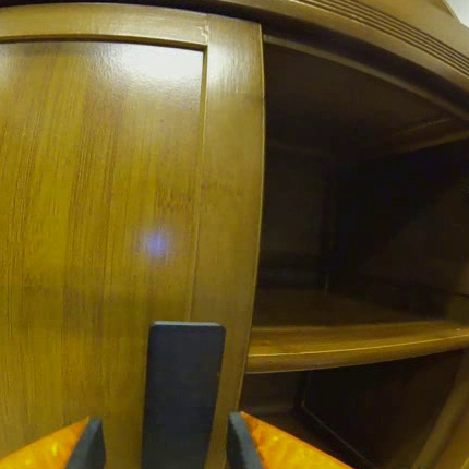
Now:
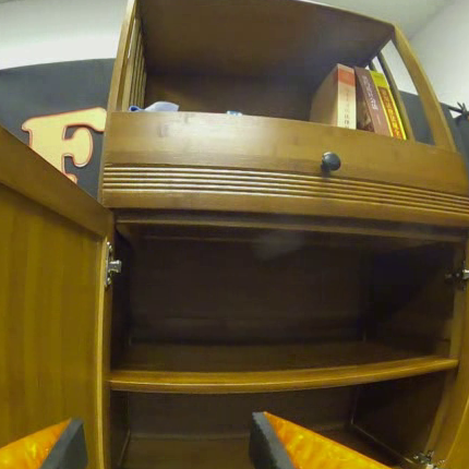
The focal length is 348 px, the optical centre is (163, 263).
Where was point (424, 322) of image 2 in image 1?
[429, 265]
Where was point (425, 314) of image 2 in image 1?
[431, 252]
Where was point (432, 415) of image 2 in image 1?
[432, 415]
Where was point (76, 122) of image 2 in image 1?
out of view
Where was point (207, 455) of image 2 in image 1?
hidden
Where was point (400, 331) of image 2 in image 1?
[384, 278]
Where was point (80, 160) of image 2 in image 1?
out of view
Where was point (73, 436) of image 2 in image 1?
on the gripper
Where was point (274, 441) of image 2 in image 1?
on the gripper
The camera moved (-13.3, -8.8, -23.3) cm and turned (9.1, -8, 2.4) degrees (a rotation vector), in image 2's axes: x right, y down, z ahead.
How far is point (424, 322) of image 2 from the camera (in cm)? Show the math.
In image 1: (429, 265)
Lens distortion: too large to triangulate
Estimated depth ≈ 50.8 cm
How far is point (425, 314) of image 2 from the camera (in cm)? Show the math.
In image 1: (431, 252)
Lens distortion: too large to triangulate
Estimated depth ≈ 50.6 cm
